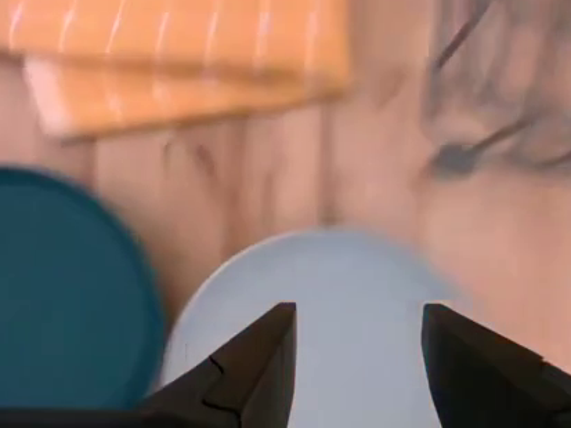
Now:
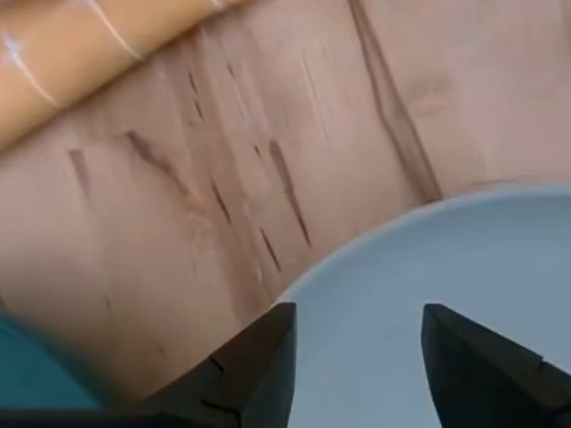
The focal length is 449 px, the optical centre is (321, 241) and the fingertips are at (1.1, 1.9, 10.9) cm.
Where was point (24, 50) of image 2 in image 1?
[162, 93]
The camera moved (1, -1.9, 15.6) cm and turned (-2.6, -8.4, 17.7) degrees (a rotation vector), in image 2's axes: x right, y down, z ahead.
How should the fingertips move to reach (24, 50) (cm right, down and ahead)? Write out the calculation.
In image 1: (162, 93)
Lens distortion: small
Without the rotation = (162, 93) rotated by (2.6, 8.4, -17.7) degrees = (192, 122)
Parallax in x = 192 − 24 = 168 px
Pixels from centre = 192 − 321 = -129 px
Depth = (focal length × move right − pixels from centre × move ahead) / parallax = (449 × 1 − (-129) × 15.6) / 168 = (449 − (-2012.4)) / 168 = 2461.4 / 168 = 14.7 cm
Right of the camera ≈ -9.9 cm
Down from the camera ≈ -6.3 cm
From the fingertips = (right, down, depth) − fingertips = (-9.9, -6.3, 14.7) − (1.1, 1.9, 10.9) = (-11.0, -8.2, 3.8) cm
If I closed now, would that point be between the fingertips? no
